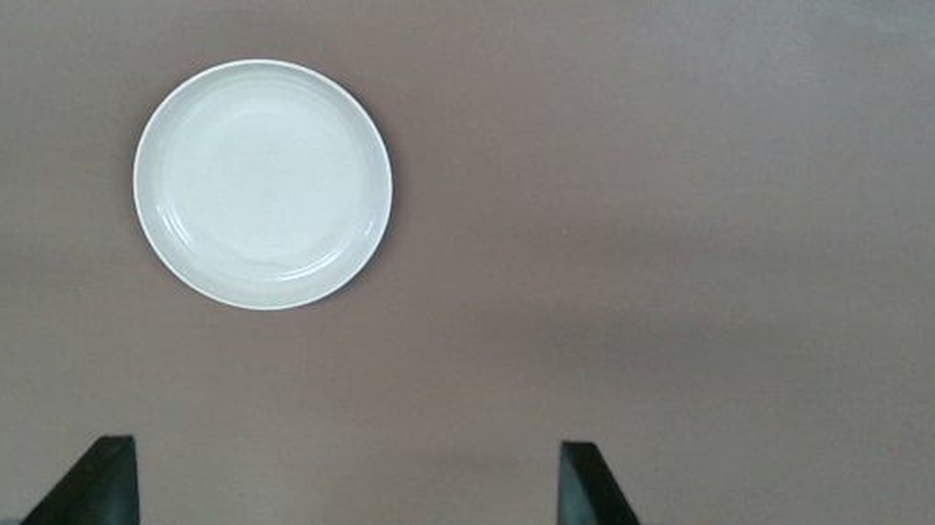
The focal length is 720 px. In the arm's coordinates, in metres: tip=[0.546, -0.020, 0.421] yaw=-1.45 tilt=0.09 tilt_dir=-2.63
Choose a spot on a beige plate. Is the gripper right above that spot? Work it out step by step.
Beige plate: pixel (264, 184)
Going straight down, the gripper lands at: (364, 167)
Error right in the image ≈ -0.080 m
Error up in the image ≈ -0.013 m
Image right, in the arm's axes = (cos(yaw), sin(yaw)) = (cos(-1.45), sin(-1.45)) = (0.121, -0.993)
Image up, in the arm's axes = (-sin(yaw), cos(yaw)) = (0.993, 0.121)
Move = error right × image right + error up × image up = -0.080 × (0.121, -0.993) + (-0.013) × (0.993, 0.121) = (-0.023, 0.078) m
New position = tip + move = (0.546, -0.020) + (-0.023, 0.078) = (0.523, 0.058) m
Length of the move = √((-0.023)² + 0.078²) = 0.081 m
Lined up (within 0.02 m)? 0.081 ≥ 0.02, so no
